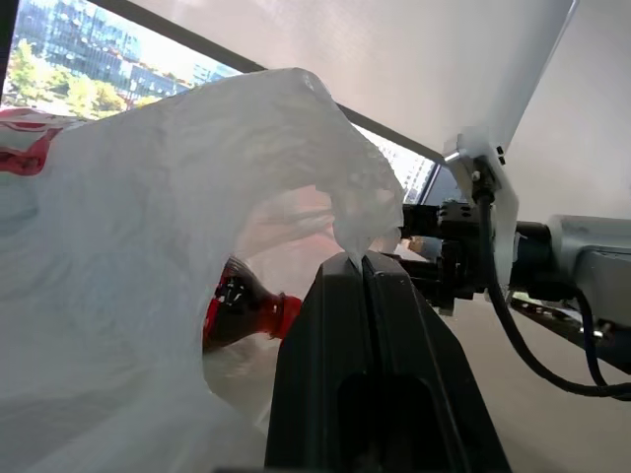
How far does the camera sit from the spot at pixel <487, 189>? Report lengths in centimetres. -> 20 cm
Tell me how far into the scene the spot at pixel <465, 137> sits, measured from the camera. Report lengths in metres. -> 0.20 m
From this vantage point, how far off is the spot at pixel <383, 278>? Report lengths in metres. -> 0.08 m
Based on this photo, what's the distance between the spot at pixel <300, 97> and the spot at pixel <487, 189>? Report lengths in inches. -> 5 in
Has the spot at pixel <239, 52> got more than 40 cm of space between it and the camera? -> Yes
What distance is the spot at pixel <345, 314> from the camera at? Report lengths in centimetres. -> 7 cm
